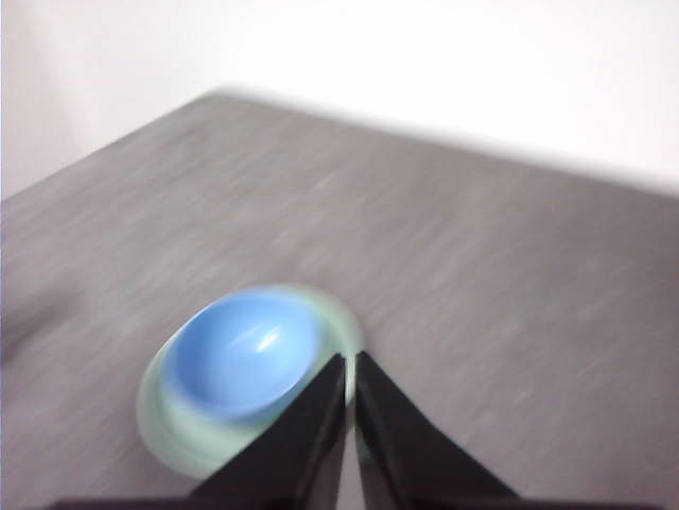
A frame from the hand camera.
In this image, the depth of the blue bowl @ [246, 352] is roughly 0.486 m.
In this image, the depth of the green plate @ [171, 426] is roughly 0.443 m.
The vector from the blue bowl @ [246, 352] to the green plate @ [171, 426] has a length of 0.095 m.
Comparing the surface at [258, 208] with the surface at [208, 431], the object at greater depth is the surface at [258, 208].
